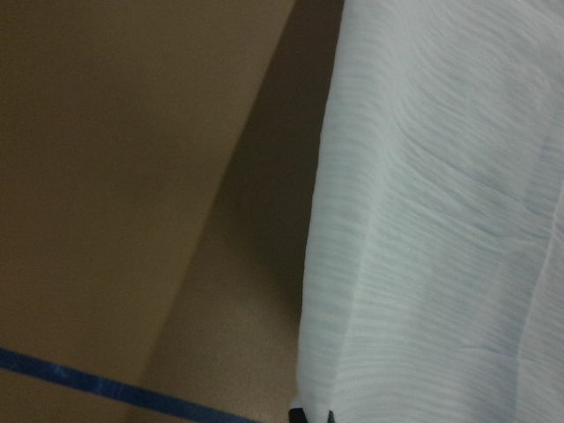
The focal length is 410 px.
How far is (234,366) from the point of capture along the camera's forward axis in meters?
0.223

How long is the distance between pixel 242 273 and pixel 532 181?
0.182 metres

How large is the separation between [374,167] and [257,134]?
62 mm

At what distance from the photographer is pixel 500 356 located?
253 mm

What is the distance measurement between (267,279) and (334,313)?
5.2 cm

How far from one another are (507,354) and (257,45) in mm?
235

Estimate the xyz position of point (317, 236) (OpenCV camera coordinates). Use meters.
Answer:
(0.016, 0.010, 0.186)

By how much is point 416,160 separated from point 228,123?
0.106 meters

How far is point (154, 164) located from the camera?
8.03 inches

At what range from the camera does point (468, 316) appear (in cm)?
24.5

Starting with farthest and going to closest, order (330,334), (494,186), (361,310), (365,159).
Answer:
(494,186), (361,310), (365,159), (330,334)

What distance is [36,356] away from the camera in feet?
0.655

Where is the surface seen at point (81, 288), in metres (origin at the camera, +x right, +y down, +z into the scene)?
(-0.099, 0.037, 0.202)

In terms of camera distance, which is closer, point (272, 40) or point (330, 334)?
point (330, 334)

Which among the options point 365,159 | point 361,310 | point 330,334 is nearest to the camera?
point 330,334

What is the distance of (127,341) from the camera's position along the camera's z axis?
0.209 m

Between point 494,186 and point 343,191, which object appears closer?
point 343,191

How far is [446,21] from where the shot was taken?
226 mm

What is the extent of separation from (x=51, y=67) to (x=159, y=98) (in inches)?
1.96

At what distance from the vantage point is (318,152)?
0.723 feet

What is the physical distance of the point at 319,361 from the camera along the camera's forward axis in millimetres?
163

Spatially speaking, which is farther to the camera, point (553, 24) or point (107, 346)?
point (553, 24)

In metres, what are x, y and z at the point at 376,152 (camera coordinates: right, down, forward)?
(0.047, -0.031, 0.203)
